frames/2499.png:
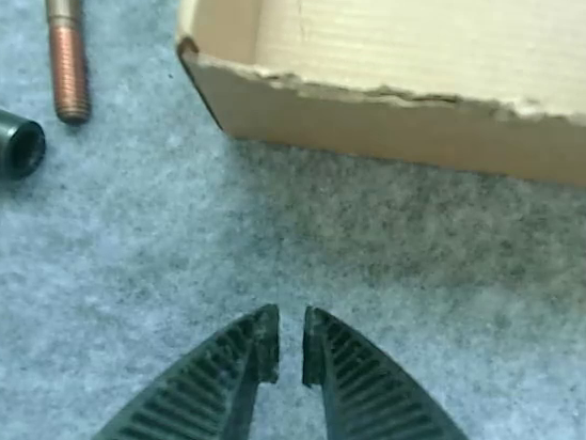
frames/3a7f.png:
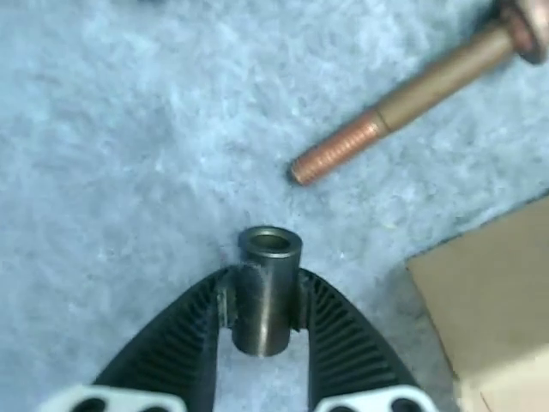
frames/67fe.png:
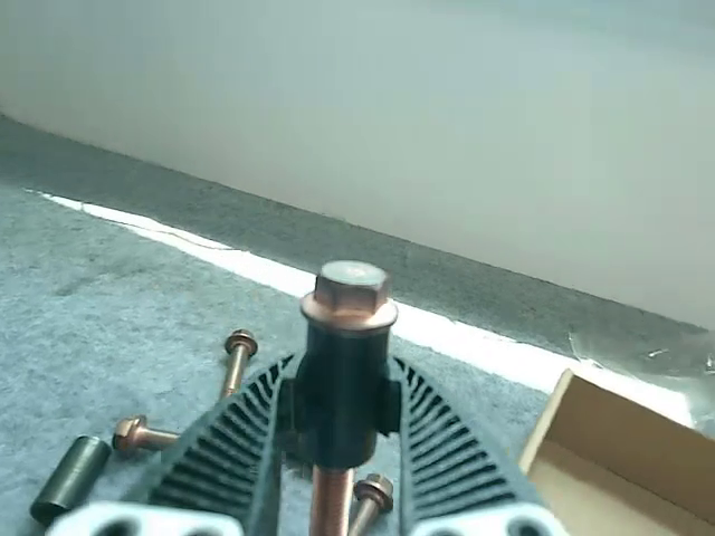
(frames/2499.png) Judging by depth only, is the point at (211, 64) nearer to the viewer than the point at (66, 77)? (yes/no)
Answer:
Yes
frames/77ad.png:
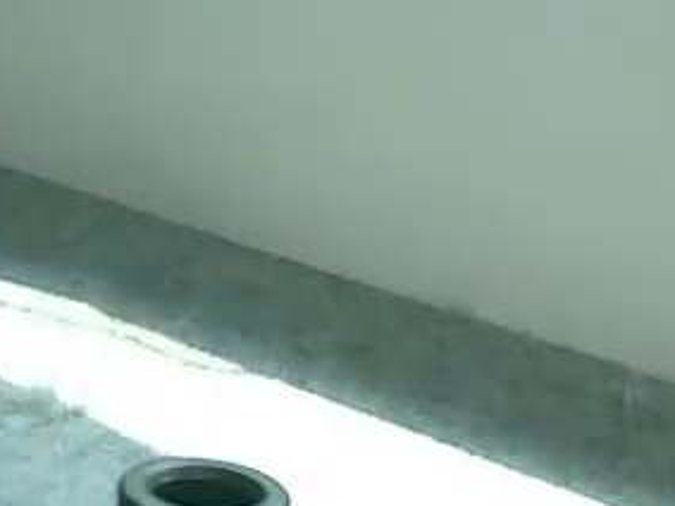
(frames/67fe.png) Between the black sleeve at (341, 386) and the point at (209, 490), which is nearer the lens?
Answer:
point at (209, 490)
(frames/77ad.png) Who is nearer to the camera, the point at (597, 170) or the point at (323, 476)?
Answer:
point at (323, 476)
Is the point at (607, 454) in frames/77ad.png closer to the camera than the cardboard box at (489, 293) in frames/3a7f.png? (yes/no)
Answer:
No
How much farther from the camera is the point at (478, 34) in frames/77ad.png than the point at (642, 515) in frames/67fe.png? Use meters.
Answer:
0.222
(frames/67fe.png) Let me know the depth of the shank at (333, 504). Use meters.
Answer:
0.124
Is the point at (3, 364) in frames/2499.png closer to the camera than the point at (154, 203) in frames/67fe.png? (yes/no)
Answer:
Yes
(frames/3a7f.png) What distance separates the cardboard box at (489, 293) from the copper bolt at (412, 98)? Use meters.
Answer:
0.053
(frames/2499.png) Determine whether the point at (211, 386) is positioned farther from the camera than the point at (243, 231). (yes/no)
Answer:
No
